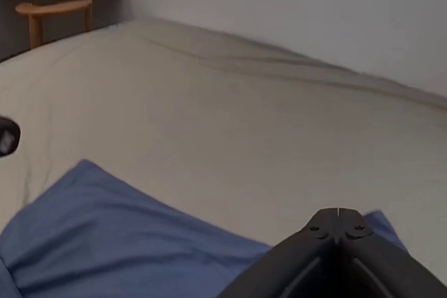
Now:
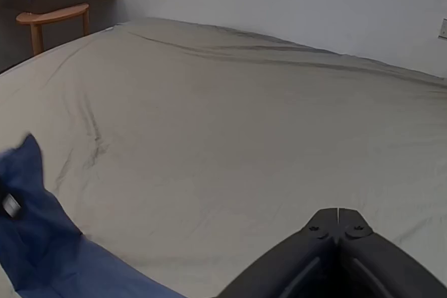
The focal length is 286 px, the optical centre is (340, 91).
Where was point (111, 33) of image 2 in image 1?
[113, 32]
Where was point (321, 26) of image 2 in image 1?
[338, 42]
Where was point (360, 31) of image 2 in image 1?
[380, 49]
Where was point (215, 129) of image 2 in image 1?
[218, 155]
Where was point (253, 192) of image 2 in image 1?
[262, 238]
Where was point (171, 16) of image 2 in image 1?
[178, 19]
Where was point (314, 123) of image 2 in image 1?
[331, 153]
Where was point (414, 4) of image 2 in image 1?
[438, 24]
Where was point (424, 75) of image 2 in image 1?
[443, 100]
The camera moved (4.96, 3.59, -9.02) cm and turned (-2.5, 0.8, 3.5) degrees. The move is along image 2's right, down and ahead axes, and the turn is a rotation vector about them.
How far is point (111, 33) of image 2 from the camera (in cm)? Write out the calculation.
Match in image 1: (113, 32)
Lens distortion: too large to triangulate
Depth ≈ 109.4 cm
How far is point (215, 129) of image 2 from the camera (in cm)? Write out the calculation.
Match in image 1: (218, 155)
Lens distortion: too large to triangulate
Depth ≈ 67.2 cm
